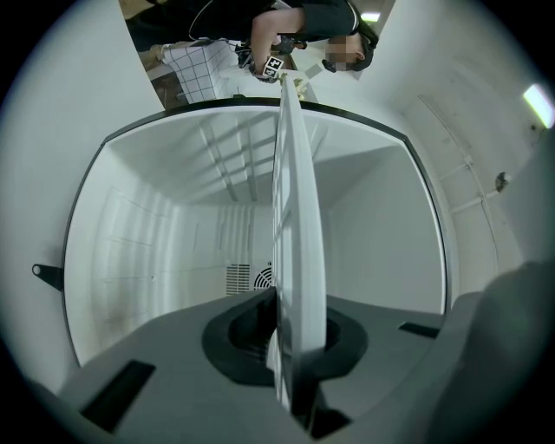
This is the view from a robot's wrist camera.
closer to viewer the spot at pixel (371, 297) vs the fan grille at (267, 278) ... The spot at pixel (371, 297).
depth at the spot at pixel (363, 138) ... 12.1 centimetres.
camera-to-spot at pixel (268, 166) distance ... 17.4 centimetres.
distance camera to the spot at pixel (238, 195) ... 24.6 centimetres.
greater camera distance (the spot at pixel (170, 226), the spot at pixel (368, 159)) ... The spot at pixel (170, 226).
